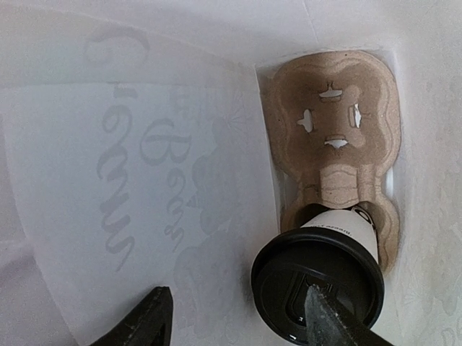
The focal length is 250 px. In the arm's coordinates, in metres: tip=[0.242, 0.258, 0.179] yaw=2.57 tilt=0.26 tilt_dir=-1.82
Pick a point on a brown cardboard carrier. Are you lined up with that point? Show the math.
Brown cardboard carrier: at (345, 90)
Where the gripper would land: (247, 231)
Error right in the image ≈ 0.085 m
Error up in the image ≈ 0.105 m
Image right, in the arm's axes = (cos(yaw), sin(yaw)) = (cos(2.57), sin(2.57)) = (-0.841, 0.541)
Image up, in the arm's axes = (-sin(yaw), cos(yaw)) = (-0.541, -0.841)
Move = error right * image right + error up * image up = 0.085 * (-0.841, 0.541) + 0.105 * (-0.541, -0.841) = (-0.128, -0.042) m
New position = tip + move = (0.242, 0.258) + (-0.128, -0.042) = (0.114, 0.216) m
Distance to move = sqrt((-0.128)^2 + (-0.042)^2) = 0.135 m
Lined up (within 0.02 m)? 0.135 >= 0.02, so no
